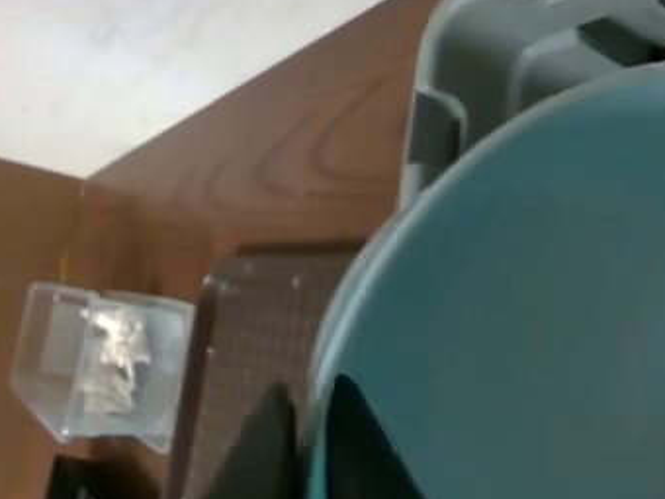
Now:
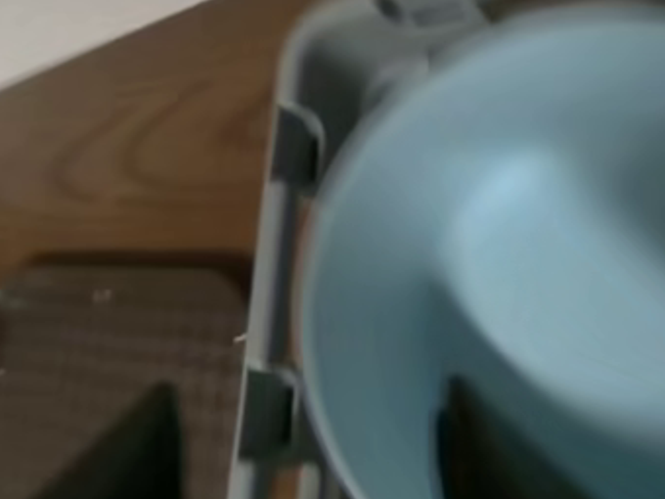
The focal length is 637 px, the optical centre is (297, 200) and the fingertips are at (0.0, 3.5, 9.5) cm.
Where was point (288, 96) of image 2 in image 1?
[424, 81]
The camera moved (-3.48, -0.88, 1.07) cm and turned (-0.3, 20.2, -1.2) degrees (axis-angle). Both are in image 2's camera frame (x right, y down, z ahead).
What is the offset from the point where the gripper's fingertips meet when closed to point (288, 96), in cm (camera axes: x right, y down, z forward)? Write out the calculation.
In image 1: (424, 81)
Lens distortion: small
Without the rotation = (424, 81) rotated by (0.3, -20.2, 1.2) degrees = (199, 79)
Parallax in x = 199 − 288 = -89 px
Pixels from centre = 199 − 297 = -98 px
Depth = (focal length × move right − pixels from centre × move ahead) ÷ parallax = (637 × (-3.48) − (-98) × 1.07) ÷ (-89) = (-2216.76 − (-104.86)) ÷ (-89) = -2111.9 ÷ (-89) = 23.7 cm
Right of the camera = (x − centre x) × depth ÷ focal length = (288 − 297) × 23.7 ÷ 637 = -0.3 cm
Down from the camera = (y − centre y) × depth ÷ focal length = (96 − 200) × 23.7 ÷ 637 = -3.9 cm
From the fingertips = (right, down, depth) − fingertips = (-0.3, -3.9, 23.7) − (0.0, 3.5, 9.5) = (-0.3, -7.4, 14.2) cm
Between the fingers? no
